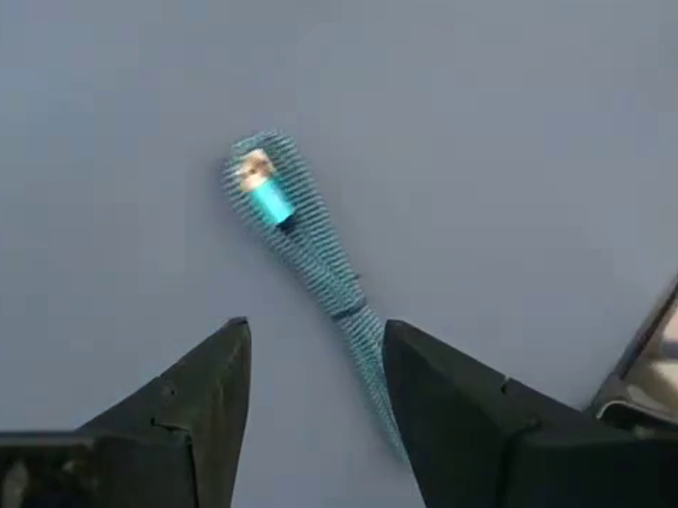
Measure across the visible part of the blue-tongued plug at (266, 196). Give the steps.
True size ~ 3.1 cm
Edge pixels: (246, 155), (281, 226)
Size in pixels = sqrt((281 - 246)**2 + (226 - 155)**2) = 79 px
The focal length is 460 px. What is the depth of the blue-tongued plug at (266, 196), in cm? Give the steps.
Distance = focal length * true size / size in pixels = 460 * 3.1 / 79 = 18.1 cm
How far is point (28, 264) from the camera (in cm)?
15.1
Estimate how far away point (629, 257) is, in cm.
28.5
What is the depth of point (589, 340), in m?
0.274
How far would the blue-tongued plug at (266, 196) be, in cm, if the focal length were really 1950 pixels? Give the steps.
Distance = focal length * true size / size in pixels = 1950 * 3.1 / 79 = 76.5 cm
